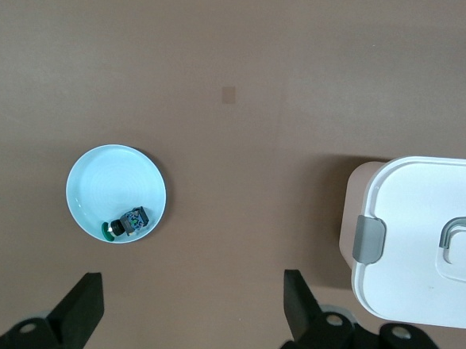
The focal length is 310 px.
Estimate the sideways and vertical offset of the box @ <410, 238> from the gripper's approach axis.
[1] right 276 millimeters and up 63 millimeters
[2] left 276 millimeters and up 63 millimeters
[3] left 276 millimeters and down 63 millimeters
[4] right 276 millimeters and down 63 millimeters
4
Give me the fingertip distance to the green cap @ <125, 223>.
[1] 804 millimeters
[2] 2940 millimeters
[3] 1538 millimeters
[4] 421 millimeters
4
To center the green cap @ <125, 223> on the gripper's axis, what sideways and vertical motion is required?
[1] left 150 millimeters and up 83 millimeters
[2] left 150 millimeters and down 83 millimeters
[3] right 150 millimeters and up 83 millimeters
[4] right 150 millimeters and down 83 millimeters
2
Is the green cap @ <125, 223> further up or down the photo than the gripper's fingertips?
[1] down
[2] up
2
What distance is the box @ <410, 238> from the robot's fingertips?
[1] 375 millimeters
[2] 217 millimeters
1
